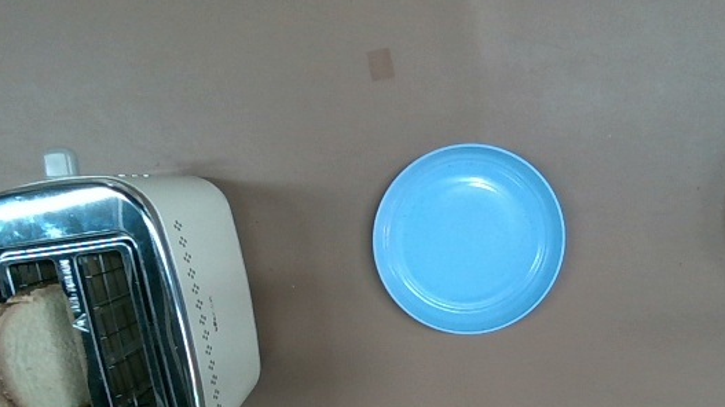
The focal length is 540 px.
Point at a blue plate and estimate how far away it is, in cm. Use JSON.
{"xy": [471, 235], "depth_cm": 56.7}
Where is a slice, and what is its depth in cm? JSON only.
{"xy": [30, 354], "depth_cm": 38.7}
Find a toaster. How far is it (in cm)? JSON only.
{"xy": [143, 253], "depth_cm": 39.6}
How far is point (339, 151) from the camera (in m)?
0.560
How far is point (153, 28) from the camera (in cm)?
53.8
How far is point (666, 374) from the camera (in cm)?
60.3
